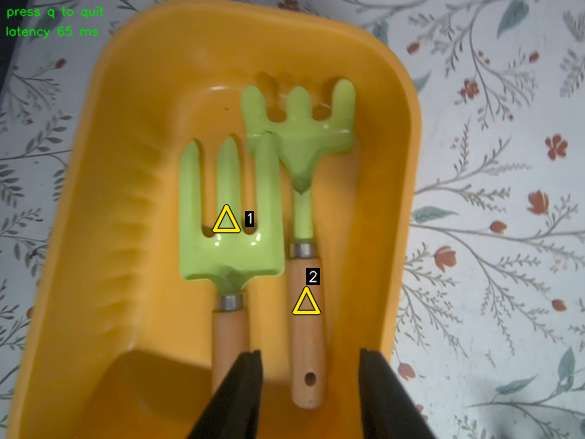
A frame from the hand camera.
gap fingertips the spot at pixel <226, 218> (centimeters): 12
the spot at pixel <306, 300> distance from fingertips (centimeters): 9
